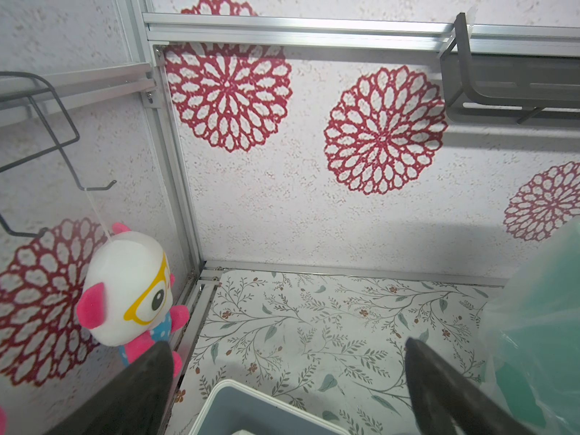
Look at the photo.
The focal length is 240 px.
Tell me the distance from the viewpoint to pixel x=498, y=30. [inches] roughly 12.3 in
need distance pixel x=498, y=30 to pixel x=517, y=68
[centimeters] roughly 5.3 cm
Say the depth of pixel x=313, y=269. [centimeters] roughly 55.0 cm
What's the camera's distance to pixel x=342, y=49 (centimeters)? roughly 34.5 cm
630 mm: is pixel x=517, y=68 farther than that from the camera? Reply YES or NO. NO
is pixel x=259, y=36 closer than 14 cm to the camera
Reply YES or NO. NO
